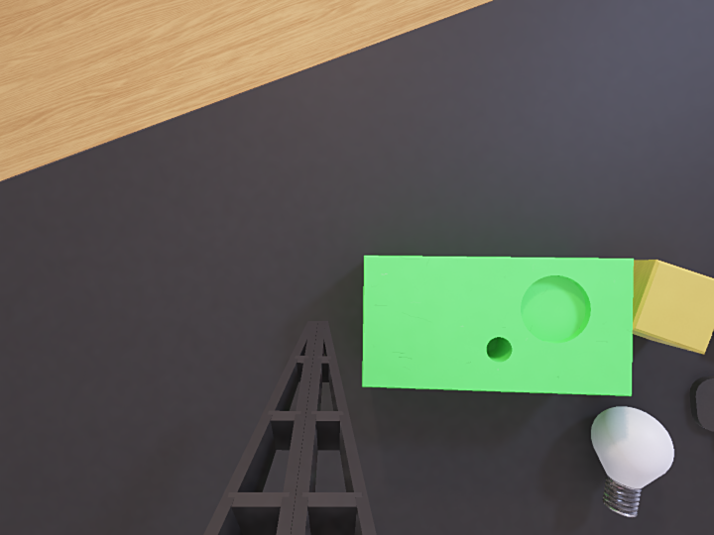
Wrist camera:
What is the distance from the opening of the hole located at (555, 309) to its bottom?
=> 0.4 cm.
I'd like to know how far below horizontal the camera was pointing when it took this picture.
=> 86°.
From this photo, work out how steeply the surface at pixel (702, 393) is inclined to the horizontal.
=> 0°.
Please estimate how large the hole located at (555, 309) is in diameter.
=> 2.8 cm.
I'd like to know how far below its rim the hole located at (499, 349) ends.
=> 1.9 cm.
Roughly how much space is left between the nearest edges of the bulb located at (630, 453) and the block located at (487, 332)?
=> 1.9 cm.
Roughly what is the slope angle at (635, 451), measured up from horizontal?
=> 28°.
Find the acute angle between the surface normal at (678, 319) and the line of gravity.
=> 0°.
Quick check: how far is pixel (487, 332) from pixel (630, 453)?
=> 8.6 cm.
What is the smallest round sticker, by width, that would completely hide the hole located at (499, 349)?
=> 1.1 cm.
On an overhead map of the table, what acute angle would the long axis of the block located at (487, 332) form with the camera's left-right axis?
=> 1°.
